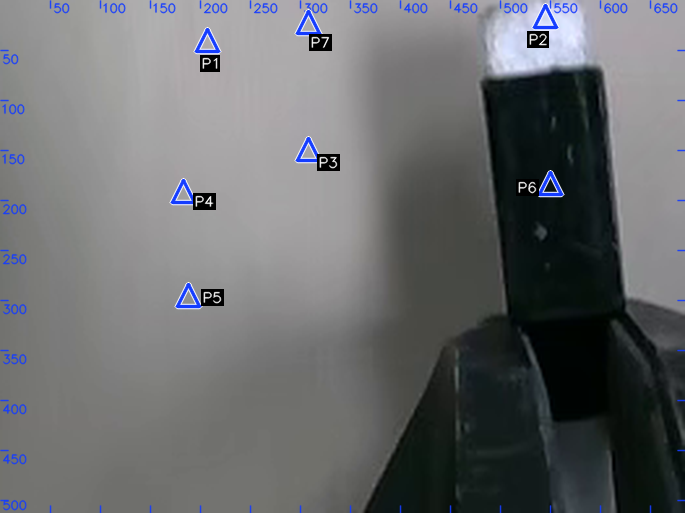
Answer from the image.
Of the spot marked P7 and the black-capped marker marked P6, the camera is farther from the spot marked P7.
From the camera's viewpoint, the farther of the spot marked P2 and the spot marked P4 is the spot marked P4.
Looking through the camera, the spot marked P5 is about 11.9 cm away.
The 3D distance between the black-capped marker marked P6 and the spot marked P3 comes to 3.5 cm.
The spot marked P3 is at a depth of 11.7 cm.
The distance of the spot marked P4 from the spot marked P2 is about 4.7 cm.
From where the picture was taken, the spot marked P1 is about 11.9 cm away.
